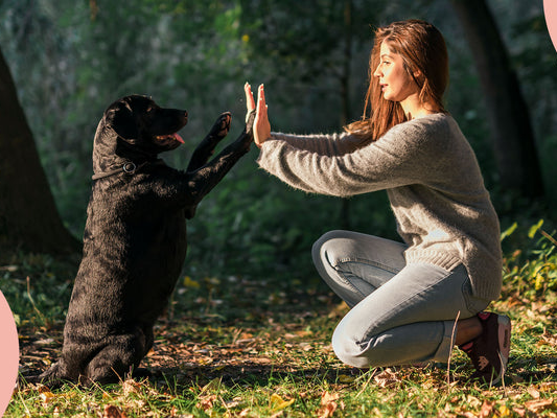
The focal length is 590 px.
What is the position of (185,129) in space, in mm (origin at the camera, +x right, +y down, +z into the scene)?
(-1428, -1228, 9130)

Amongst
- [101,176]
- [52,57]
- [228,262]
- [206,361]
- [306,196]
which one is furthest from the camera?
[52,57]

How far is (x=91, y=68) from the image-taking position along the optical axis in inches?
343

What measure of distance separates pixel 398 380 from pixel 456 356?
19.3 inches

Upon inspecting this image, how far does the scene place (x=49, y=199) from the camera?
189 inches

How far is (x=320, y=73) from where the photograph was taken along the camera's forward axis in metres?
6.71

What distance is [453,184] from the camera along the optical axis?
2.45m

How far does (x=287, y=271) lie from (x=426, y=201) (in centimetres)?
357

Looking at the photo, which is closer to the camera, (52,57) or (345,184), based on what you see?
(345,184)

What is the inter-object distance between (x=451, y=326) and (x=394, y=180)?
658 millimetres

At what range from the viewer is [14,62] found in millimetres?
8966

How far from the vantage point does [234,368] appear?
302cm

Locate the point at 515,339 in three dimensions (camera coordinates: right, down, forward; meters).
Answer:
(1.28, 0.70, 3.17)

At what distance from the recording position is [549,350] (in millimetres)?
2981

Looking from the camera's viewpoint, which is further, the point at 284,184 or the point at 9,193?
the point at 284,184

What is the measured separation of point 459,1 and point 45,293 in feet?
19.8

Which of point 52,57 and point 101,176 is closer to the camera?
point 101,176

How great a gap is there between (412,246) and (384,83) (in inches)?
29.6

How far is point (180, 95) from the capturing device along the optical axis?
8.69 meters

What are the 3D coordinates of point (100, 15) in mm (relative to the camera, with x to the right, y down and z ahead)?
(-2564, -2799, 8604)

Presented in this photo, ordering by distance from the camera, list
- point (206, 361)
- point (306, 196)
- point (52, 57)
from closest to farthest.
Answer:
1. point (206, 361)
2. point (306, 196)
3. point (52, 57)

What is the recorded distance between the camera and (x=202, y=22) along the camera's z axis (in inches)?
321

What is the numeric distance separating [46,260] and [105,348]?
7.40 feet
